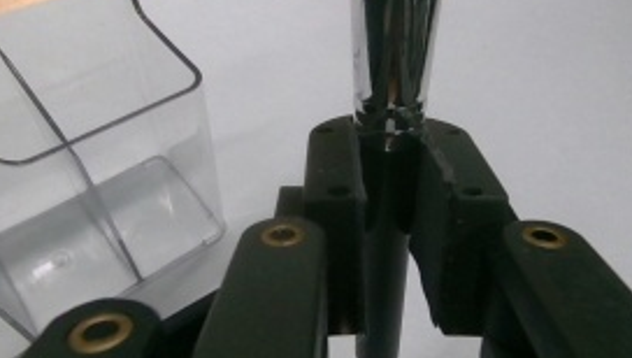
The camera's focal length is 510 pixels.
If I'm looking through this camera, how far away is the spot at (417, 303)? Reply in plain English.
The spot at (417, 303) has a depth from the camera of 20.9 cm.
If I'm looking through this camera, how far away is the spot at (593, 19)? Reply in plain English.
The spot at (593, 19) has a depth from the camera of 34.6 cm.
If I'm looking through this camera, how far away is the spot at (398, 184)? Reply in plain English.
The spot at (398, 184) has a depth from the camera of 10.1 cm.
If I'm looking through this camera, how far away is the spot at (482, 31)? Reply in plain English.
The spot at (482, 31) has a depth from the camera of 33.1 cm.
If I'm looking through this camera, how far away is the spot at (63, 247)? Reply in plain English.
The spot at (63, 247) has a depth from the camera of 16.7 cm.
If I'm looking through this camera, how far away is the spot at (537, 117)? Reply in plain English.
The spot at (537, 117) has a depth from the camera of 28.2 cm.
